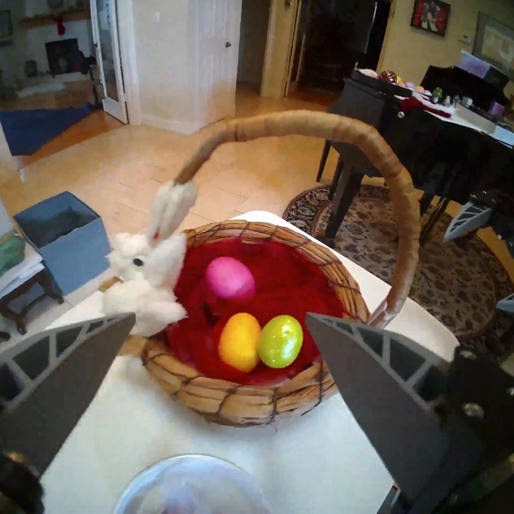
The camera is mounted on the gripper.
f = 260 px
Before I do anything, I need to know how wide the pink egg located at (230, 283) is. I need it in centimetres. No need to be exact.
5 centimetres
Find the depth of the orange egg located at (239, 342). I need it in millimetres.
224 millimetres
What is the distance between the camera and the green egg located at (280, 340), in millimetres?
205 millimetres
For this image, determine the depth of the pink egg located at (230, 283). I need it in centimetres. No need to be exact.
26 centimetres
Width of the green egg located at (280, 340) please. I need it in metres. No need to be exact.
0.03 metres
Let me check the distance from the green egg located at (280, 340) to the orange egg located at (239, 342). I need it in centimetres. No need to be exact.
4 centimetres
